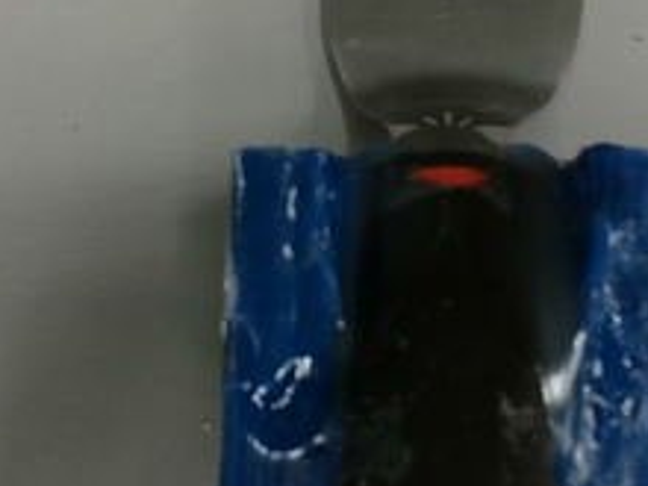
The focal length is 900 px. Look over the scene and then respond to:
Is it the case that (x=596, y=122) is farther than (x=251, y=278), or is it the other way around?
(x=596, y=122)

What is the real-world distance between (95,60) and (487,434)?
103mm

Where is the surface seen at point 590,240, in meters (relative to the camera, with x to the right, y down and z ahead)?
(0.028, 0.000, 0.094)

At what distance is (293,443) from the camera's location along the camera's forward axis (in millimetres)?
95

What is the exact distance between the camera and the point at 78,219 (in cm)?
15.0

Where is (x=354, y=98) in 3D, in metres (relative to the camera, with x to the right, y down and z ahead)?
(0.005, -0.023, 0.145)

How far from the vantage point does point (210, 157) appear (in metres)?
0.151

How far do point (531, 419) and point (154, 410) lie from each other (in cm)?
7.3

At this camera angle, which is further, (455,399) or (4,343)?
(4,343)

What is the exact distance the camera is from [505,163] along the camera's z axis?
10.5 cm

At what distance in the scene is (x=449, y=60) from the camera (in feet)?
0.475

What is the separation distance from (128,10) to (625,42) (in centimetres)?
8.5

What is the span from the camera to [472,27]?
14.7 cm

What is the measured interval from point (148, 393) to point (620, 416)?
7.7 centimetres

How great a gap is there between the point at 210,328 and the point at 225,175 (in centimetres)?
2.6

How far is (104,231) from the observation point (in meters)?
0.149

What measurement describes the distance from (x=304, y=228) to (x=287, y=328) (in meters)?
0.011

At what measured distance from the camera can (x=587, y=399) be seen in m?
0.092

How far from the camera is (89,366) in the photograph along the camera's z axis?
0.144 m

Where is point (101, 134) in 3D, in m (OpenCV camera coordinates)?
(-0.037, -0.018, 0.154)

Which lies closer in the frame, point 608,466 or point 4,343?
point 608,466
